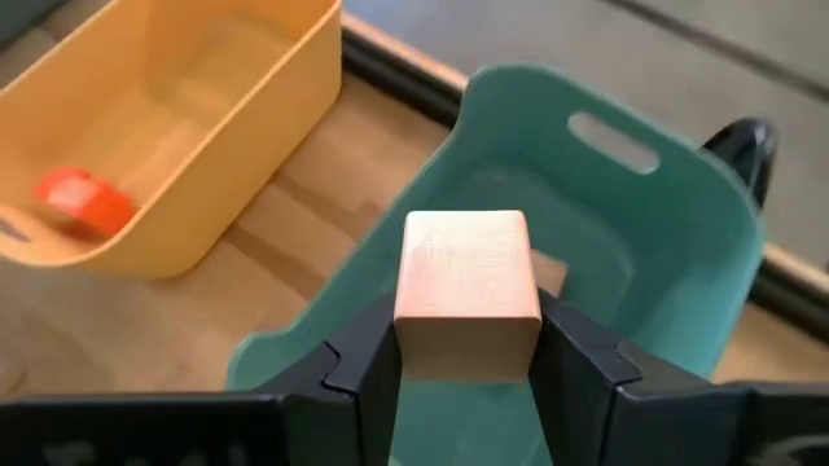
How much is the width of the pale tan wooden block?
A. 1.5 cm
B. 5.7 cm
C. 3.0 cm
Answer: C
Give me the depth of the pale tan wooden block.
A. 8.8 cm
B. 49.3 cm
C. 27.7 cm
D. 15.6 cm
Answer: A
